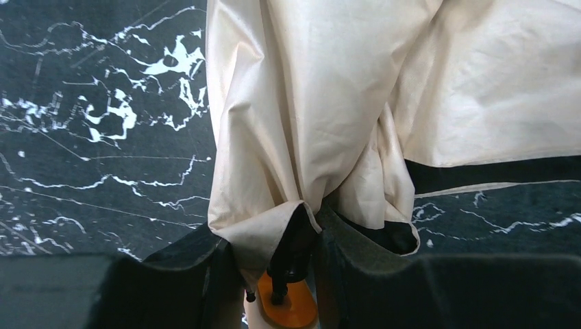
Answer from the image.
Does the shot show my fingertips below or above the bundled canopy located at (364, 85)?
Below
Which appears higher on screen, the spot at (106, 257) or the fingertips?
The fingertips
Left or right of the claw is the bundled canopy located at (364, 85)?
Right
